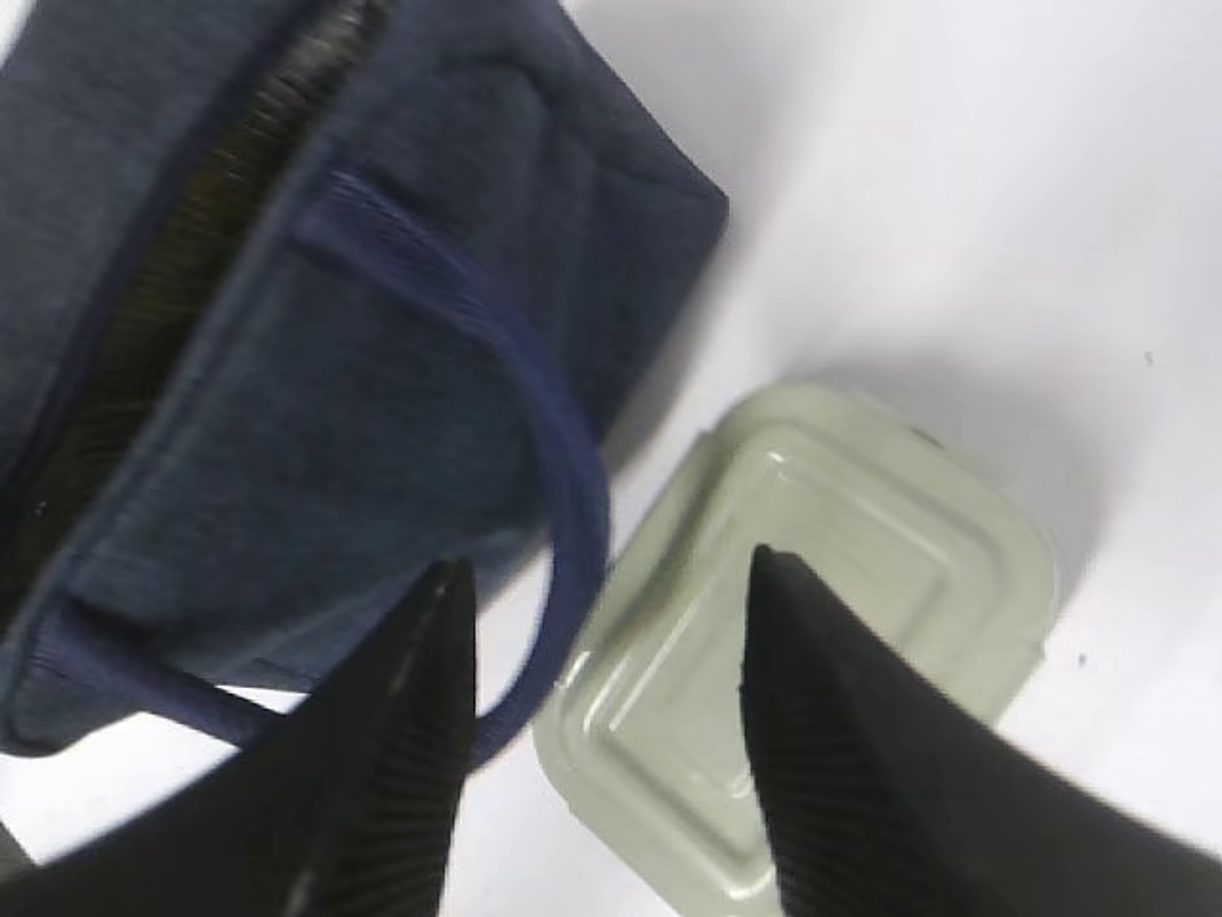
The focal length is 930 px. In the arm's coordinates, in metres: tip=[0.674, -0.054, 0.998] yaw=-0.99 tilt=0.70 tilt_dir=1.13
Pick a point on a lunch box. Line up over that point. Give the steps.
Lunch box: pixel (841, 516)
Going straight down, the gripper lands at: (852, 585)
Error right in the picture: about 0.006 m
Error up in the picture: about 0.020 m
Picture right, in the arm's axes = (cos(yaw), sin(yaw)) = (cos(-0.99), sin(-0.99)) = (0.549, -0.836)
Picture up, in the arm's axes = (-sin(yaw), cos(yaw)) = (0.836, 0.549)
Move = error right * picture right + error up * picture up = 0.006 * (0.549, -0.836) + 0.020 * (0.836, 0.549) = (0.020, 0.006) m
Goal = tip + move = (0.674, -0.054) + (0.020, 0.006) = (0.694, -0.048) m
Length of the move = sqrt(0.020^2 + 0.006^2) = 0.021 m
Lined up to begin with (within 0.02 m)? 0.021 >= 0.02, so no
